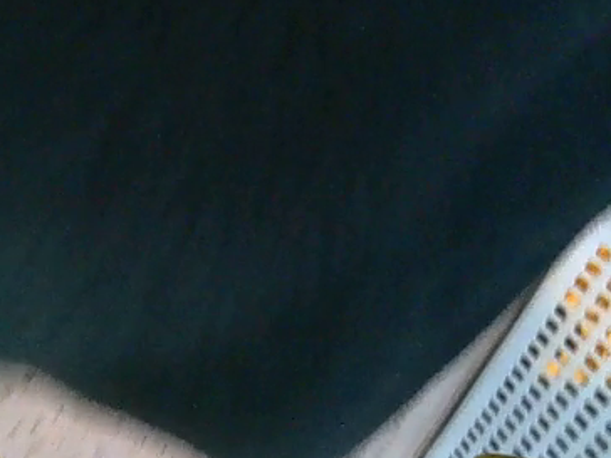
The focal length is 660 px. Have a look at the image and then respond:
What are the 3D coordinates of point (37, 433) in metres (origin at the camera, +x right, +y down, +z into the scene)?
(-0.052, 0.040, 0.121)

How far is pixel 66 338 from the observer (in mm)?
98

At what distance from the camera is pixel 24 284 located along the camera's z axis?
0.293 ft

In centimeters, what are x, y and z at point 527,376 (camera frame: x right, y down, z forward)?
(12.6, 8.5, 38.8)

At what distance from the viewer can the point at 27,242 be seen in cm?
8.6

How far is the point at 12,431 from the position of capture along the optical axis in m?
0.115

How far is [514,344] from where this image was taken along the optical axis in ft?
1.291

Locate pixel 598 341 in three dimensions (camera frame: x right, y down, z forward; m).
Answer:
(0.147, 0.057, 0.348)

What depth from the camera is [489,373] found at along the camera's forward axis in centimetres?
41.2

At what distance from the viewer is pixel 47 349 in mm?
97

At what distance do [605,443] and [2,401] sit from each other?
1.083 feet

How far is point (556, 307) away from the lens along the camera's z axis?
36.7 cm

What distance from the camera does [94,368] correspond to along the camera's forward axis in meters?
0.104
